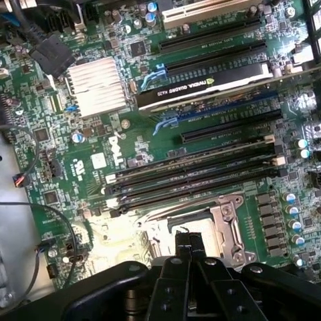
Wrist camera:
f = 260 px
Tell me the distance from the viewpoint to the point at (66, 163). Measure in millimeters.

248

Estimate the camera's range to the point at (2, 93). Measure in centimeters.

24.5

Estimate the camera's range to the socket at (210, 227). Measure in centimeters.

23.8

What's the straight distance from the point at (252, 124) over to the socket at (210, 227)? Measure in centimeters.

10.0

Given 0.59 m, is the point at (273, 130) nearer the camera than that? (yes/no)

Yes

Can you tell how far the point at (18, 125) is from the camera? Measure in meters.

0.247

